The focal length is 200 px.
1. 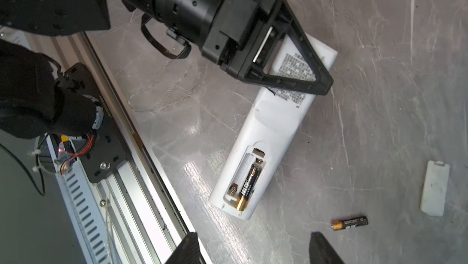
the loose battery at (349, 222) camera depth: 9.9 inches
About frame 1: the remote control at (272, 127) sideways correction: right 0.7 inches
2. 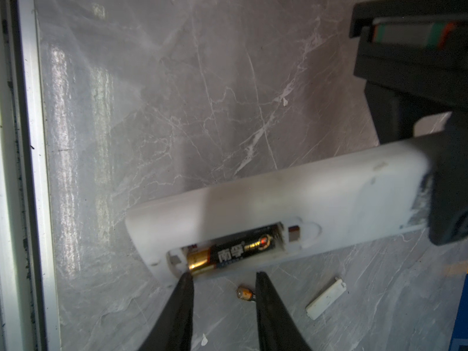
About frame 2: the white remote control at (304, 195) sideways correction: right 1.2 inches
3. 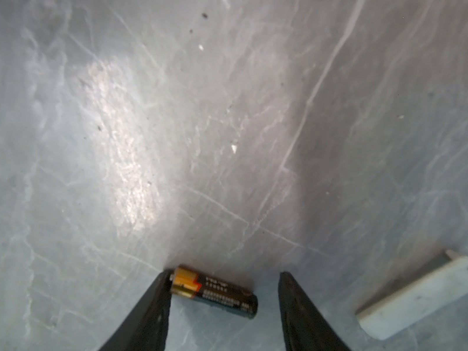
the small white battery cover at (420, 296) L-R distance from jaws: right 3.9 inches
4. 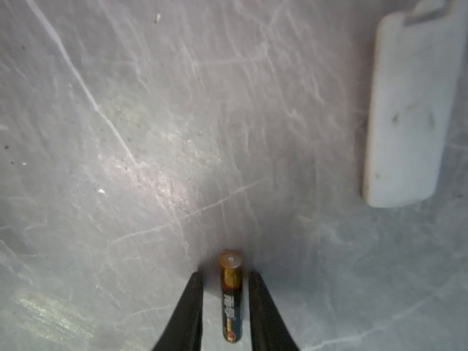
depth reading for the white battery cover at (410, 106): 2.5 inches
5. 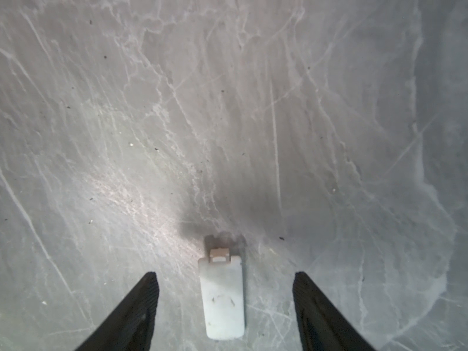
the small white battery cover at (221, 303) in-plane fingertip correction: left 0.1 inches and down 1.4 inches
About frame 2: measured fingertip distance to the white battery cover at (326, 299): 9.2 inches
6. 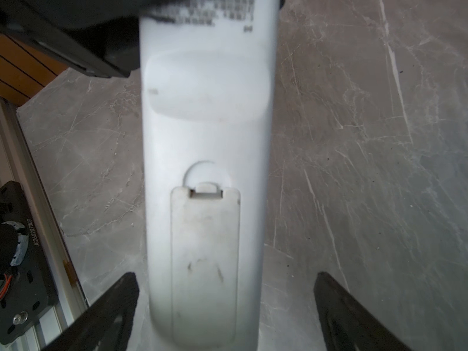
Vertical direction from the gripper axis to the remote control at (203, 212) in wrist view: up
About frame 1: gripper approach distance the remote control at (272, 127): 4.2 inches
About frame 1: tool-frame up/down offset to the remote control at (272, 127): up 0.1 inches
